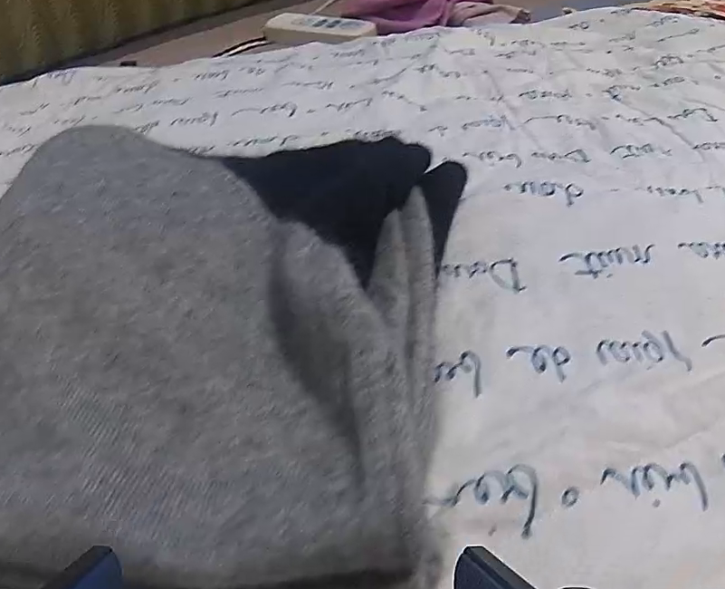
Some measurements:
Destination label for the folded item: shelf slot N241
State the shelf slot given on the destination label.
The shelf slot is N241.
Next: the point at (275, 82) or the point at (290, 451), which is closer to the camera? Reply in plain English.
Looking at the point at (275, 82) and the point at (290, 451), what sits nearer the lens is the point at (290, 451).
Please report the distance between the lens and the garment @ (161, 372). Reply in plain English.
The camera sees the garment @ (161, 372) at a depth of 217 millimetres.
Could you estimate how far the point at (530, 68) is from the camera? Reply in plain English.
The camera is separated from the point at (530, 68) by 596 millimetres.
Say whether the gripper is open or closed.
open
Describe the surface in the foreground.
a white sheet printed with cursive writing
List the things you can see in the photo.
folded grey and dark cloth, script-printed sheet, white power strip, pinkish-purple fabric
